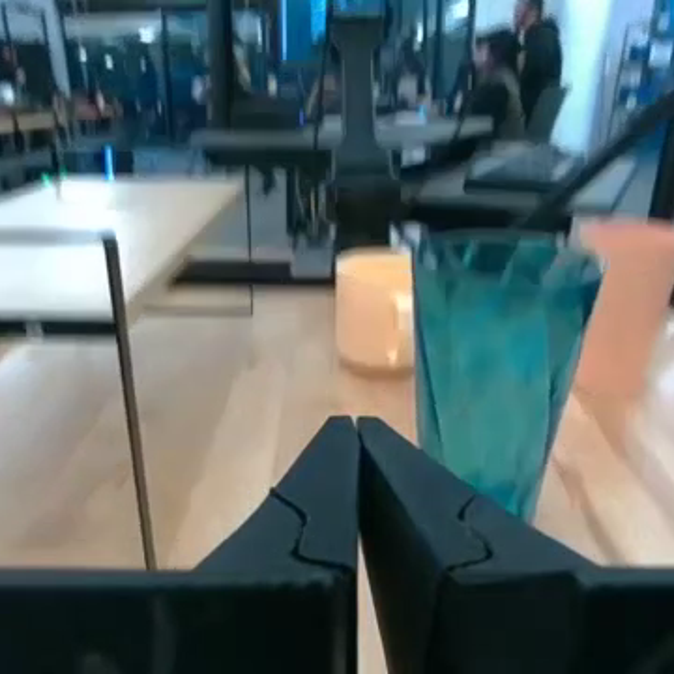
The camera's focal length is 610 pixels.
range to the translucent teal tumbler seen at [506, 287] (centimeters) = 25.5
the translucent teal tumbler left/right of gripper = right
